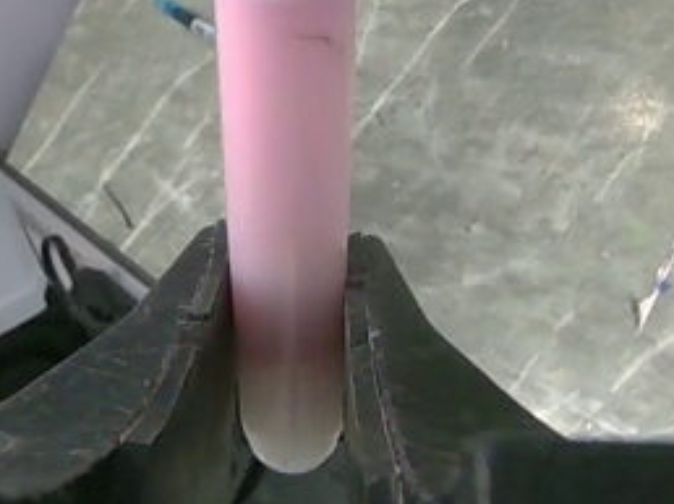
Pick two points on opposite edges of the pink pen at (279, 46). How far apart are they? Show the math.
True span: about 1.4 cm
Endpoints: (219, 50), (352, 43)
Span in pixels = sqrt((352 - 219)^2 + (50 - 43)^2) = 133 px
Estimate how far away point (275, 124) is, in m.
0.11
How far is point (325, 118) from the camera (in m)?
0.11
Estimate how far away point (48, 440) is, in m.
0.07
